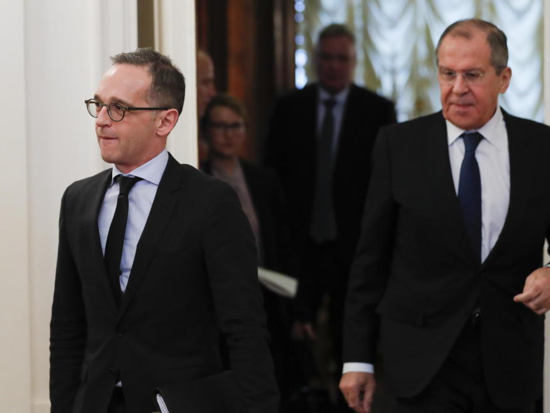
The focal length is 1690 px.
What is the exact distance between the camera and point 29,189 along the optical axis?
17.0 feet

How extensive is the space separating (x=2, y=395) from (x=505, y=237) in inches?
63.5

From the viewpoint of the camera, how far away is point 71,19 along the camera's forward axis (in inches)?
206

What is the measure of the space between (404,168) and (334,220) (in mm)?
4833

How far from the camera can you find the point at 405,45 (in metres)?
14.5

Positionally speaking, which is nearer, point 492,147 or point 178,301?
point 178,301

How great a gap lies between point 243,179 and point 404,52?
6.31 meters

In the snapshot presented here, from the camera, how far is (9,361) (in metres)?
5.17

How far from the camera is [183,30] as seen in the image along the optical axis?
18.0 feet

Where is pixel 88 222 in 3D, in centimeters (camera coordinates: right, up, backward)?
(-43, -4, -391)

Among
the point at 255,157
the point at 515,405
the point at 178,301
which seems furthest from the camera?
the point at 255,157

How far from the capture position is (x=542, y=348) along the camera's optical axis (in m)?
5.04

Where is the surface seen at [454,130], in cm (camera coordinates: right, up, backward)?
(54, 23, -507)

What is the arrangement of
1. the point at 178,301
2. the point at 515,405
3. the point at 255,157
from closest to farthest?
the point at 178,301 → the point at 515,405 → the point at 255,157

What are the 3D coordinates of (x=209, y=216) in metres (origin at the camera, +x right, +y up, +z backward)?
(-0.15, -0.02, -3.86)

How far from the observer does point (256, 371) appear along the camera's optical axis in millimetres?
3751

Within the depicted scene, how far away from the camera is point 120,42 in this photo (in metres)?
5.21

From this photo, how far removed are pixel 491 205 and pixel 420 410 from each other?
63 cm

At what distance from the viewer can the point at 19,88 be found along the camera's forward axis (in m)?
5.17

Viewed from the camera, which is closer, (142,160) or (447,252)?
(142,160)

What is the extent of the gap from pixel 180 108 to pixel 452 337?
1.17 meters

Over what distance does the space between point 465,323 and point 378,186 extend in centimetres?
55

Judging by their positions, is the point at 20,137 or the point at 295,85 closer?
the point at 20,137
